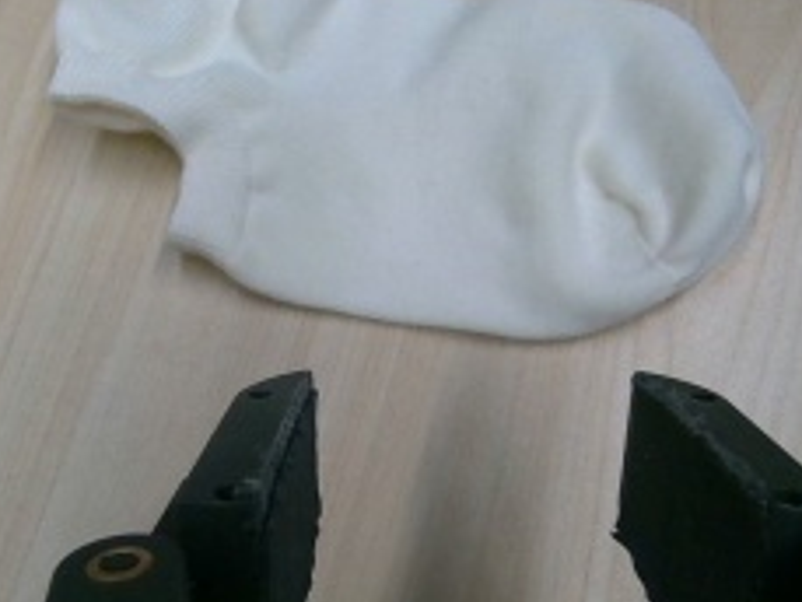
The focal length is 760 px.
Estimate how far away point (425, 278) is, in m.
0.16
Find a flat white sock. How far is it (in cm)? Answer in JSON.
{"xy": [436, 155], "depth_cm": 16.8}
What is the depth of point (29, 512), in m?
0.15
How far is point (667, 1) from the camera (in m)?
0.18
